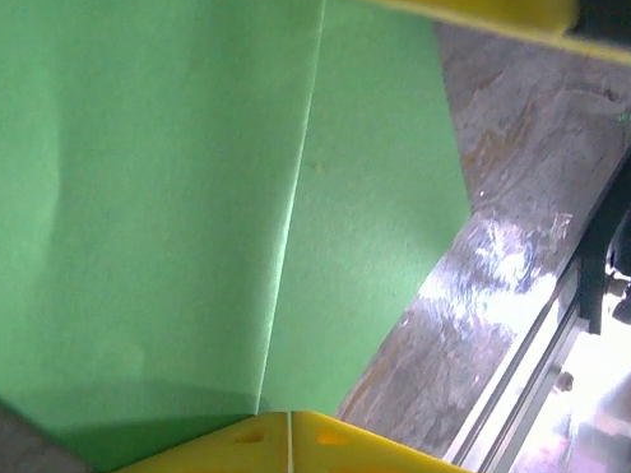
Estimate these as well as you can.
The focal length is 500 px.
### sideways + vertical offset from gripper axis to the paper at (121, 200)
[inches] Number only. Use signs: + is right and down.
(-0.8, -2.0)

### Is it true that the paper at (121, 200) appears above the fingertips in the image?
yes

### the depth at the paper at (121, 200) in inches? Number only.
2.5

